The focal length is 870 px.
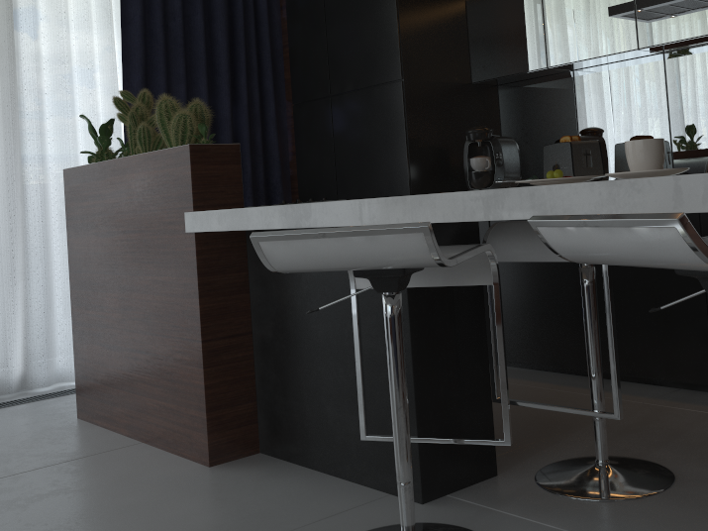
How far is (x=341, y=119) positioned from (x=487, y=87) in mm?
783

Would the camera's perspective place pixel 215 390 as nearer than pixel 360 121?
Yes

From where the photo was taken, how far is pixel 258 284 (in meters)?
2.73

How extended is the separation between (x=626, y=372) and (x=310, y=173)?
213 centimetres

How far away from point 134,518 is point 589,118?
9.11ft

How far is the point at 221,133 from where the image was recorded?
15.2ft

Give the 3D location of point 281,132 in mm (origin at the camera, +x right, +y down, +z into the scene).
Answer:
(-407, -749, 4895)

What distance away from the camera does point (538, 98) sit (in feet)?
14.2

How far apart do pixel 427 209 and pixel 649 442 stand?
47.9 inches

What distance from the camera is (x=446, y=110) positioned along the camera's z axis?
429 centimetres

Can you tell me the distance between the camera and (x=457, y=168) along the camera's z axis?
4.34 metres

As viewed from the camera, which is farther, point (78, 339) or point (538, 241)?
point (78, 339)

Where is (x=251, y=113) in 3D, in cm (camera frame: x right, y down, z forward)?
(-56, -83, 476)

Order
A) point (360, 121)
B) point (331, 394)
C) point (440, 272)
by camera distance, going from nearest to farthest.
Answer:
point (440, 272) → point (331, 394) → point (360, 121)

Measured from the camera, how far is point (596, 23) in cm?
376

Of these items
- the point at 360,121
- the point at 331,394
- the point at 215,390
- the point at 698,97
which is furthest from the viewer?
the point at 360,121

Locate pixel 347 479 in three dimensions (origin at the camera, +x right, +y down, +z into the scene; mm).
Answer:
(-17, 579, 2466)

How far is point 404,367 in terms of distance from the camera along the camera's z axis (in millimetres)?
1890

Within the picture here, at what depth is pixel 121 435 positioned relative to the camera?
10.5 ft

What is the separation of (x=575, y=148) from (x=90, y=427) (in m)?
2.24

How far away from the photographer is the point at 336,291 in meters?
2.42

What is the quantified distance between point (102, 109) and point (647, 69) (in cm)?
261
